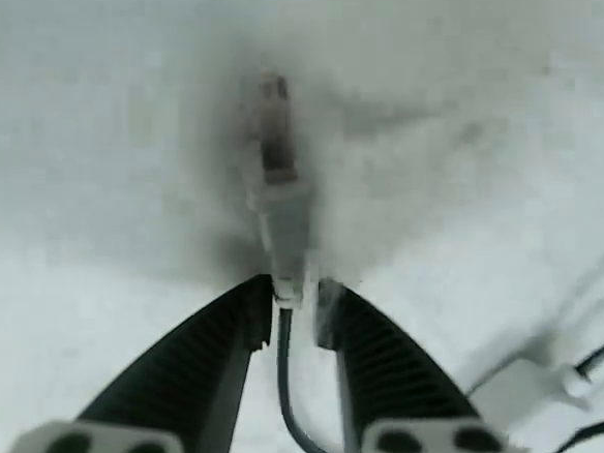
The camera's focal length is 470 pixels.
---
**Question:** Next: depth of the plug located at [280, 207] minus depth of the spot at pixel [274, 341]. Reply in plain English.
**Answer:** About -1.2 in.

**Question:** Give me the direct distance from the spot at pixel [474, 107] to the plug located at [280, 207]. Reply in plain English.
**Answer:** That's roughly 2.2 in.

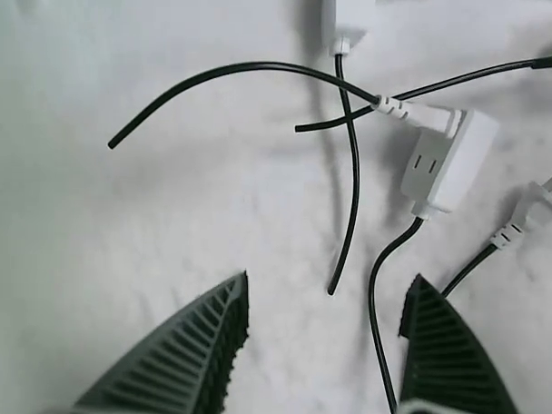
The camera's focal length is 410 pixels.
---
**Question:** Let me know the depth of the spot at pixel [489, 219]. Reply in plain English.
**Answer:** I'd estimate 8.3 in.

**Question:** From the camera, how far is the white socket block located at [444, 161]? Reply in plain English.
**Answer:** 7.7 in, roughly.

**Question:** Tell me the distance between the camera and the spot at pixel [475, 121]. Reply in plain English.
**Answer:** Approximately 7.5 in.

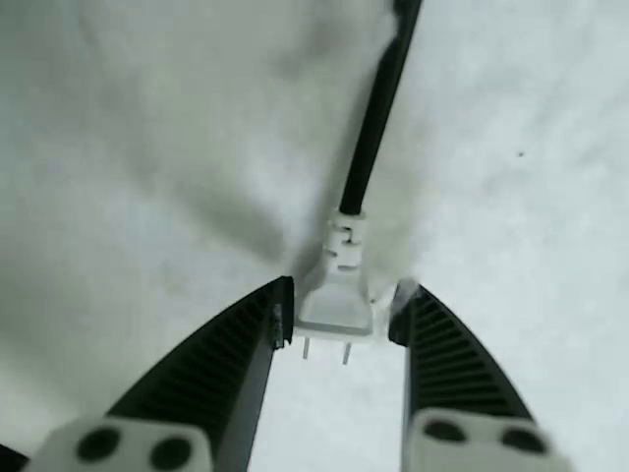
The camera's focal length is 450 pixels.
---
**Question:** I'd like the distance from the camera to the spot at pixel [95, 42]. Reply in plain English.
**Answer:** The camera is 3.9 in from the spot at pixel [95, 42].

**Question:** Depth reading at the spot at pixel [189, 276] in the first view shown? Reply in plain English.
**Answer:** It's 4.8 in away.

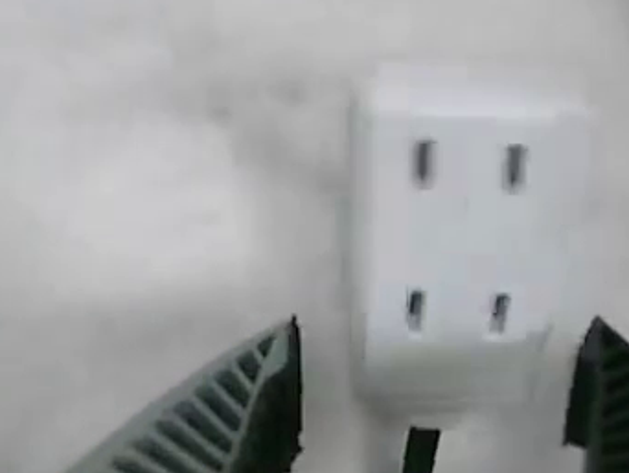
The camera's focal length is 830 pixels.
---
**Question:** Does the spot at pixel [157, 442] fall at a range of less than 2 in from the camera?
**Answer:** no

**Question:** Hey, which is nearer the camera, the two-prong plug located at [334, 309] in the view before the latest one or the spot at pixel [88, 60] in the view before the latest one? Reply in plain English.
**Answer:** The spot at pixel [88, 60] in the view before the latest one is closest.

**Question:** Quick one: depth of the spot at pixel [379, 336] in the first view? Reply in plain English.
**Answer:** 4.2 in.

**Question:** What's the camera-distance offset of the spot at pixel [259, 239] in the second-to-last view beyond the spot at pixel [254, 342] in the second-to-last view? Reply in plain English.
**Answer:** About 0.8 in.

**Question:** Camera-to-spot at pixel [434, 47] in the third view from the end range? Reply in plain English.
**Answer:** The depth is 7.5 in.

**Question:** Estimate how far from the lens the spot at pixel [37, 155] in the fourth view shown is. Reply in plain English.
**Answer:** About 4.8 in.

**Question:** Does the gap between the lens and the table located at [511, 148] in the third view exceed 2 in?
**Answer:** yes

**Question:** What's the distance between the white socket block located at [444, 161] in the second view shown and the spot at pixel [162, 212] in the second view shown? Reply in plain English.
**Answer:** 5.5 in

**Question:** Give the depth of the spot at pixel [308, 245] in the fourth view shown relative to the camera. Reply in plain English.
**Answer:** It's about 5.0 in away.

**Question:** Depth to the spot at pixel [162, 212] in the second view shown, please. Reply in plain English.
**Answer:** The depth is 8.4 in.

